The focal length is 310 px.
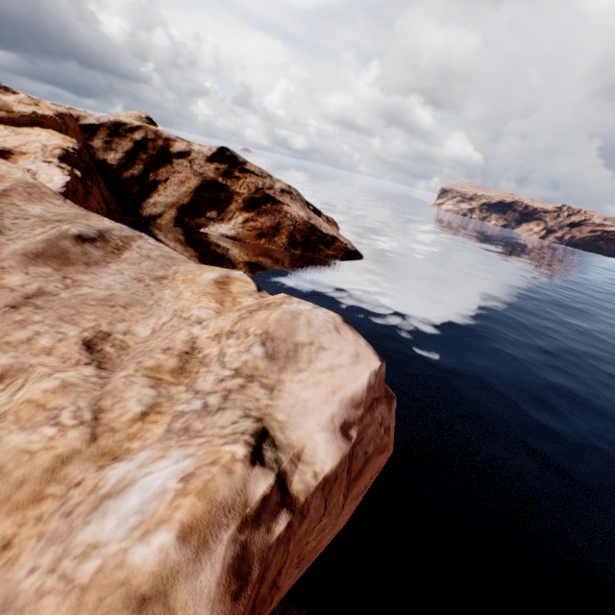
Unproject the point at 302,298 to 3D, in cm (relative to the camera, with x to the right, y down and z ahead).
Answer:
(-46, -79, 2673)

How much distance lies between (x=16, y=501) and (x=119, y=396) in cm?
172

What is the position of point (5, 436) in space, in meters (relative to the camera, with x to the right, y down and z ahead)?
(-4.25, 1.82, 4.33)

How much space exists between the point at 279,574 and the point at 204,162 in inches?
1607

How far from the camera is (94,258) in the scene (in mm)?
8703

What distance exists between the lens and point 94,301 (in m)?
7.80

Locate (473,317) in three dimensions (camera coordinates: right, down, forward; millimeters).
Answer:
(17107, 1041, 31734)

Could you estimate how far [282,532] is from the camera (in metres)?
3.68

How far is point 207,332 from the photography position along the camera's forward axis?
7.12m

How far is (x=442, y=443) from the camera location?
1532cm

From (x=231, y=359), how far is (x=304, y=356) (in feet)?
4.84

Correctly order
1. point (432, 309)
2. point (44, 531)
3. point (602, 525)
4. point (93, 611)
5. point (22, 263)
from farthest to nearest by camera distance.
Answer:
point (432, 309) → point (602, 525) → point (22, 263) → point (44, 531) → point (93, 611)

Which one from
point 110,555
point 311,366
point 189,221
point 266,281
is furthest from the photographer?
point 189,221

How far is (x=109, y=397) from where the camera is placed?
5.16 m

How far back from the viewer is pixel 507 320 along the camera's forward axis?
33.3 m

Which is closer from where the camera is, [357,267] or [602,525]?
[602,525]

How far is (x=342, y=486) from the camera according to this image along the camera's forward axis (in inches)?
204

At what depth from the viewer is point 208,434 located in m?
4.50

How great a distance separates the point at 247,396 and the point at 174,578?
269 cm

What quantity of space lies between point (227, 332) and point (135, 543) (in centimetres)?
433

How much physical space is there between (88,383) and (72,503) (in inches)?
91.0

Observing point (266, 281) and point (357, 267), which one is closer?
point (266, 281)

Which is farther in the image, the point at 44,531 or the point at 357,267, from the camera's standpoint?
the point at 357,267
